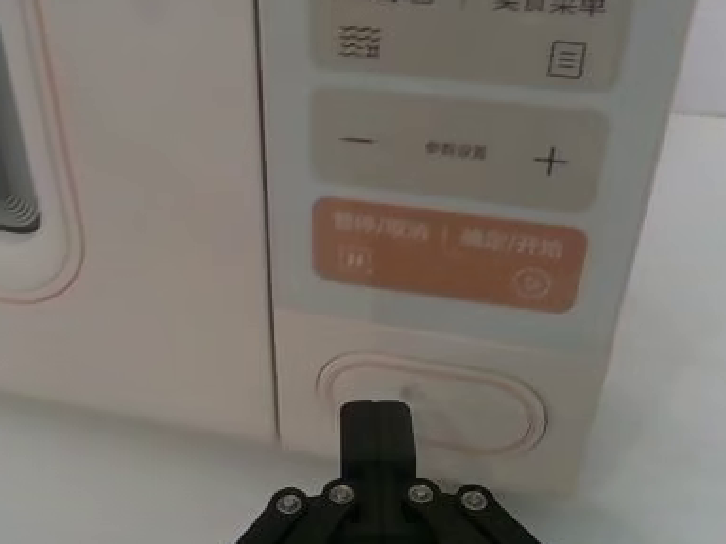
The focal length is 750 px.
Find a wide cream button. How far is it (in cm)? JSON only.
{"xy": [462, 403], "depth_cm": 18.3}
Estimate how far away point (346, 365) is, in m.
0.185
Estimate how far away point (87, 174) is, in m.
0.177
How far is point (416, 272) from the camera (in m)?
0.166
